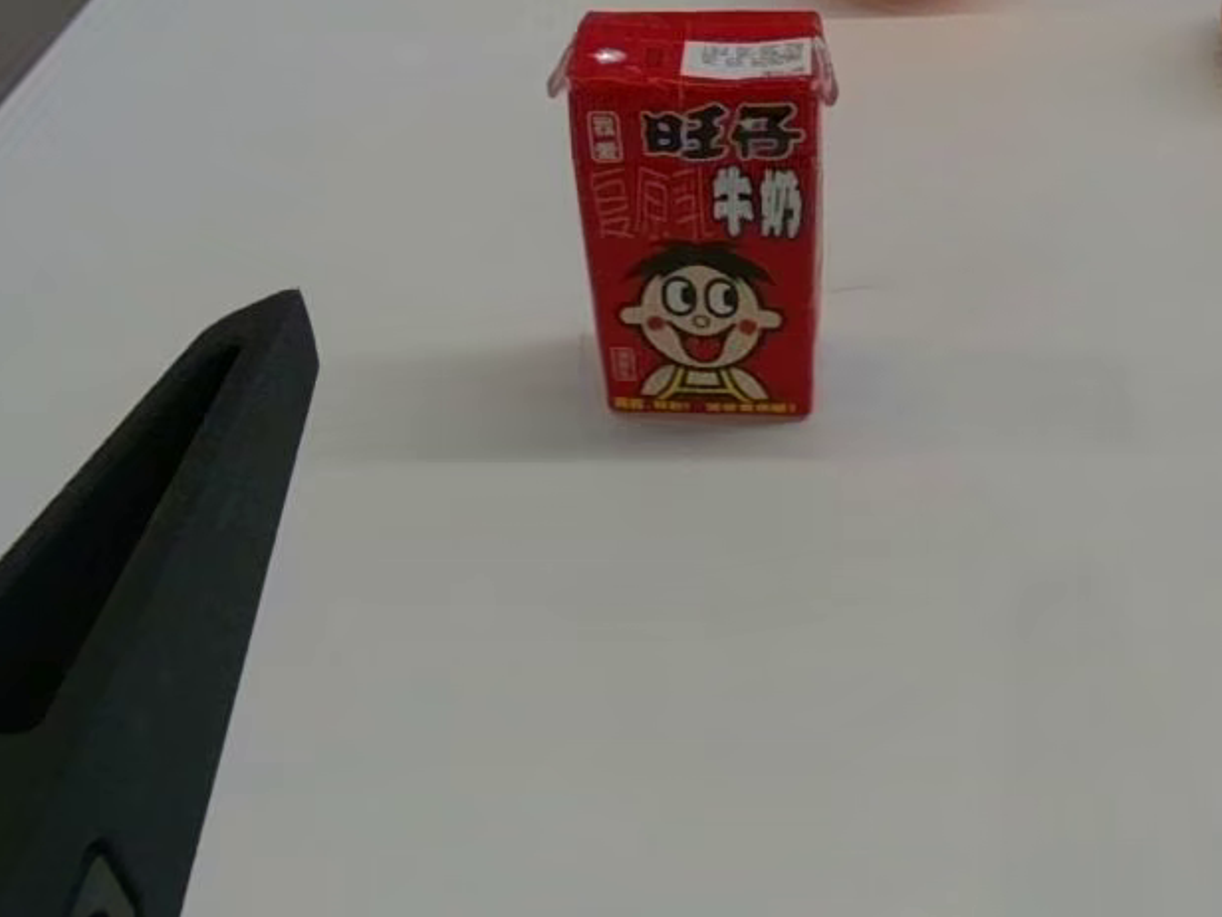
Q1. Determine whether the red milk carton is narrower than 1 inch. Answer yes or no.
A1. No

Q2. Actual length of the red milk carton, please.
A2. Around 3.5 inches

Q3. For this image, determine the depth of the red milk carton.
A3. Around 10.3 inches

